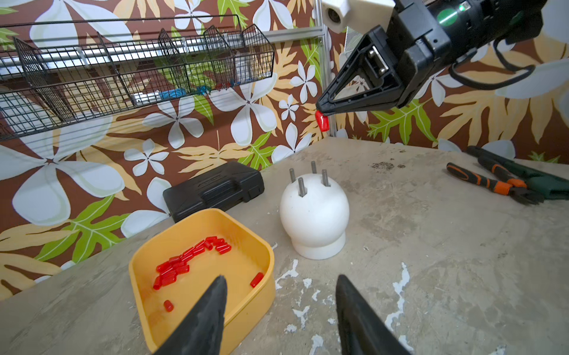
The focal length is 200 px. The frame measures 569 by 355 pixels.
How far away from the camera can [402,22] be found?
0.163 metres

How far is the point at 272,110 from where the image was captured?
0.741 meters

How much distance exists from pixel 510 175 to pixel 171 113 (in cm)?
78.3

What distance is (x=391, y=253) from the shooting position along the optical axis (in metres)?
0.314

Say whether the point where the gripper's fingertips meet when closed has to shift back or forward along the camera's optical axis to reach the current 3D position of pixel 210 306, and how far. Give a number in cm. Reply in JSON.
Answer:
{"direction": "back", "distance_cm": 2.0}

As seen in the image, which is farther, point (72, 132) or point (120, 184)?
point (120, 184)

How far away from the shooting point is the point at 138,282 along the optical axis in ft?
0.962

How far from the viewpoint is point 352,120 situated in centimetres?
85.0

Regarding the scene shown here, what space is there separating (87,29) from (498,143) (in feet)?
3.290

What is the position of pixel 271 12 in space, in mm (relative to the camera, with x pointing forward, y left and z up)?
(658, 38, 500)

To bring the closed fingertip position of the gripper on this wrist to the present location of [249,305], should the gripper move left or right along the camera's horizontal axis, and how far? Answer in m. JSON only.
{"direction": "left", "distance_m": 0.039}

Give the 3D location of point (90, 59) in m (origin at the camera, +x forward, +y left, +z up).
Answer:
(0.414, 0.400, 0.223)

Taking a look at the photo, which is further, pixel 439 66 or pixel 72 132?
pixel 72 132

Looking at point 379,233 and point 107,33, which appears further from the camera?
point 107,33

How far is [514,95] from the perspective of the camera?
46.7cm

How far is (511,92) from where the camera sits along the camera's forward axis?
18.53 inches

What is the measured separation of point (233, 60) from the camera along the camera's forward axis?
0.451 meters

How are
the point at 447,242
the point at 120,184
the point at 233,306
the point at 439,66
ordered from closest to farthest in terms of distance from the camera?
the point at 439,66, the point at 233,306, the point at 447,242, the point at 120,184

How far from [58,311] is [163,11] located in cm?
62.5

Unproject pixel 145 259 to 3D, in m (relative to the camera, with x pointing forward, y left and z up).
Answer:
(0.346, 0.239, -0.139)

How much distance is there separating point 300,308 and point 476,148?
0.570 meters

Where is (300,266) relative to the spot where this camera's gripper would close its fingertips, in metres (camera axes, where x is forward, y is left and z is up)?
(0.233, -0.029, -0.093)

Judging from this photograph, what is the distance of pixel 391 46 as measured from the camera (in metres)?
0.187

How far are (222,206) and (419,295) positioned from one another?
40.7 centimetres

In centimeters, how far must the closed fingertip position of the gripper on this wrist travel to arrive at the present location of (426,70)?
18.8

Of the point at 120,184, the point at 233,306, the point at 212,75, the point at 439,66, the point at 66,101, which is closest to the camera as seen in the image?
the point at 439,66

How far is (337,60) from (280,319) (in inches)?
33.10
